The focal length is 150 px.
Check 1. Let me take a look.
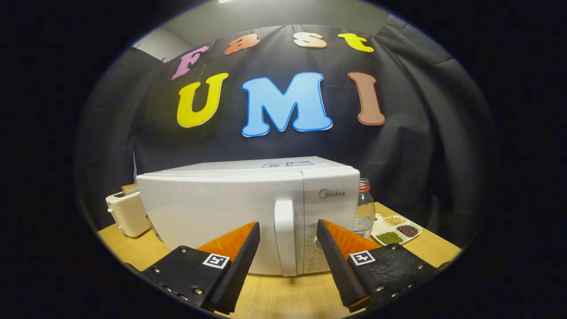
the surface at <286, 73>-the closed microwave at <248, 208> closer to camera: The closed microwave at <248, 208>.
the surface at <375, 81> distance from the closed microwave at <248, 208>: 0.745 m.
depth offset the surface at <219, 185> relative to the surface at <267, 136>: -0.371 m.
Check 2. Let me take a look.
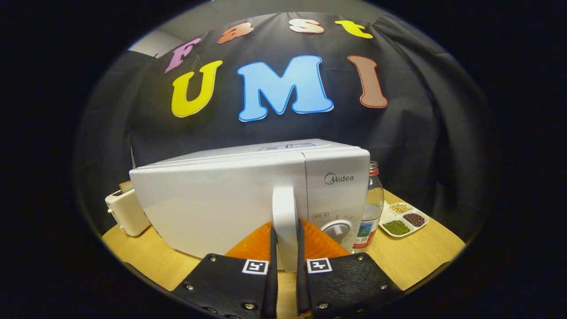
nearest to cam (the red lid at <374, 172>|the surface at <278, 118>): The red lid at <374, 172>.
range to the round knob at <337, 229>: 0.146 m.
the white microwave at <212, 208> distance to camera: 0.156 m.
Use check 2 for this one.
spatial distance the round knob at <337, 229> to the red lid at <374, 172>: 0.107 m.
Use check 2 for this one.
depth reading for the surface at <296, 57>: 0.417 m.
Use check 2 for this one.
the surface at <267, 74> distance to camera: 0.442 m.
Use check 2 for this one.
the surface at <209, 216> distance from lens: 0.160 m.
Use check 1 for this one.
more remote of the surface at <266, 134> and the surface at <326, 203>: The surface at <266, 134>.
